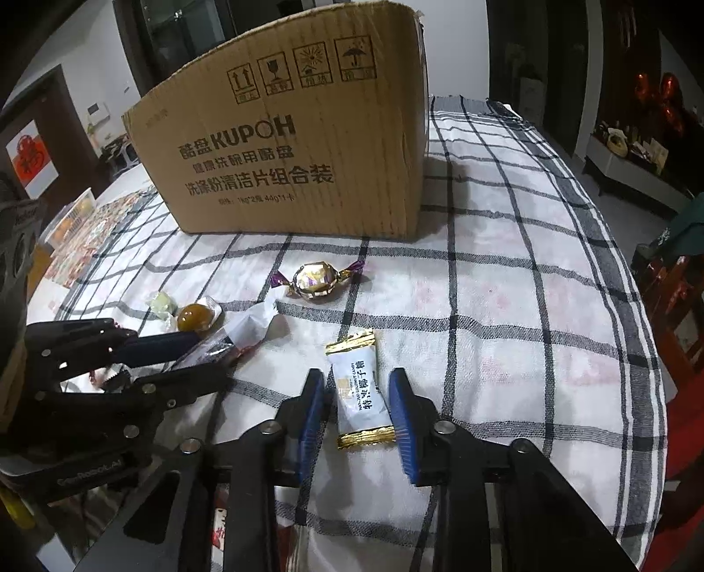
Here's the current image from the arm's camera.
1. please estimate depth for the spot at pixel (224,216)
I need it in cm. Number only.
20.3
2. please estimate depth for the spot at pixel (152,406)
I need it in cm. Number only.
8.6
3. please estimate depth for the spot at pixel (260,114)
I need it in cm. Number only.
11.9
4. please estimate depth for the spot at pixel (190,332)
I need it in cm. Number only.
14.8
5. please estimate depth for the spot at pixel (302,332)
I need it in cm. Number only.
15.3
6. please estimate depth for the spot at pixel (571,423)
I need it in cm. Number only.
9.5
